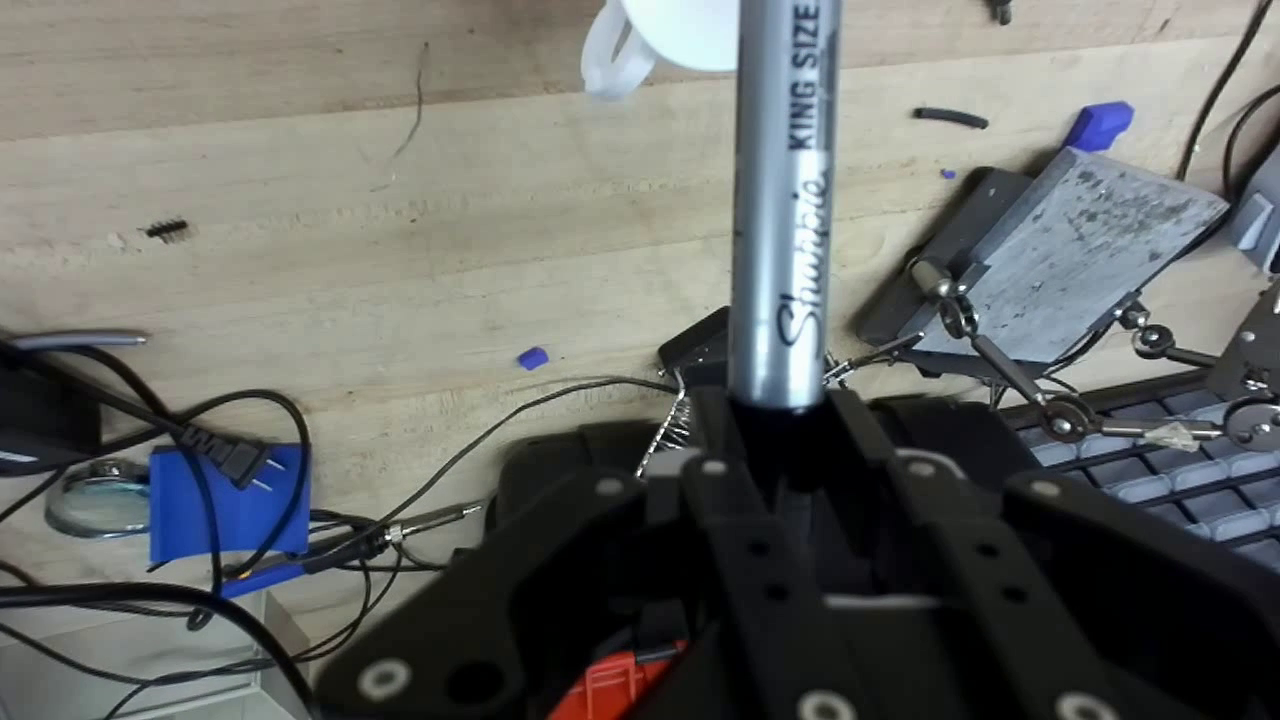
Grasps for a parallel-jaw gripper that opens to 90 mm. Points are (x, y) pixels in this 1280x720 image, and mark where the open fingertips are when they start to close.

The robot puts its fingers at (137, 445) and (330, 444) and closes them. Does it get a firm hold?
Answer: No

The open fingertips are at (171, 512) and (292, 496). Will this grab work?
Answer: No

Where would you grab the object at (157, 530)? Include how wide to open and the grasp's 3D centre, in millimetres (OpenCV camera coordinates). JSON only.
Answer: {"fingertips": [[141, 505], [319, 504]], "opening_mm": 90, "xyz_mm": [-237, 83, 424]}

